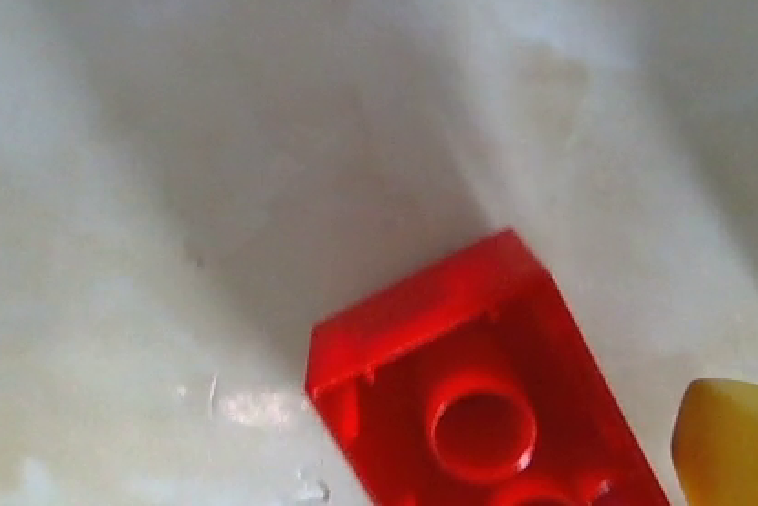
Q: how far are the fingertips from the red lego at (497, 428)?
0.9 inches

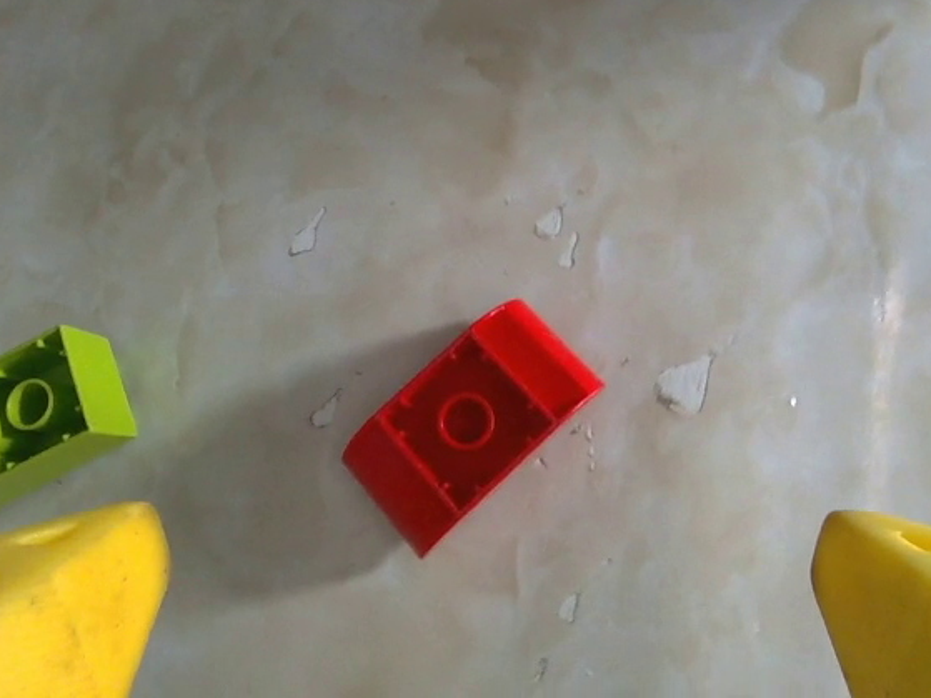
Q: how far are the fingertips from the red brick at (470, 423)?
2.4 inches

